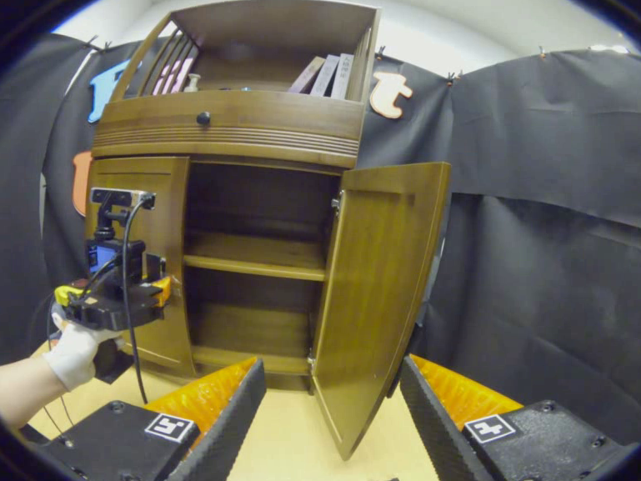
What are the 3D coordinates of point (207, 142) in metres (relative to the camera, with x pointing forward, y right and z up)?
(0.505, -0.244, 0.241)

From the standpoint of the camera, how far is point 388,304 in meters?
0.309

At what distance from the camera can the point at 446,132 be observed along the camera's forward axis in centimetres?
122.8

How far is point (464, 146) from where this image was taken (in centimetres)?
105.6

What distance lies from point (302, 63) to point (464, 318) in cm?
135.8

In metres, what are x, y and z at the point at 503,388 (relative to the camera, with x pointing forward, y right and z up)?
(0.596, 0.603, -0.546)

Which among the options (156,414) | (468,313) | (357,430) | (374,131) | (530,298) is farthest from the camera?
(374,131)

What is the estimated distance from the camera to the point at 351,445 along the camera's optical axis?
0.354 metres

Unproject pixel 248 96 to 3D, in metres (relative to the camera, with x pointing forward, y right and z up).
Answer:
(0.495, -0.160, 0.362)

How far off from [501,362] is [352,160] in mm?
847

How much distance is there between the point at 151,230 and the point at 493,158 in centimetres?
114.5

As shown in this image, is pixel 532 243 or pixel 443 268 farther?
pixel 443 268

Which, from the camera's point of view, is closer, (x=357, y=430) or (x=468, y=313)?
(x=357, y=430)

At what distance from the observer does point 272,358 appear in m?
0.752

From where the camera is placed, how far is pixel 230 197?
3.230ft

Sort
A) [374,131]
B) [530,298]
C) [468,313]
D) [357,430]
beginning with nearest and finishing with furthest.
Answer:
[357,430]
[530,298]
[468,313]
[374,131]

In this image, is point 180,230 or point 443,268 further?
point 443,268

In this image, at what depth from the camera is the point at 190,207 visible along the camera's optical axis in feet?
3.152

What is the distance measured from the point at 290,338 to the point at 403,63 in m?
1.645

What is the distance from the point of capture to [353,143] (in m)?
0.546

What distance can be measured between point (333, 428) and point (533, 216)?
0.898m

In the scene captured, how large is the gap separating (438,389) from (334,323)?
455 millimetres

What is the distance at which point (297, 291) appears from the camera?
1085mm
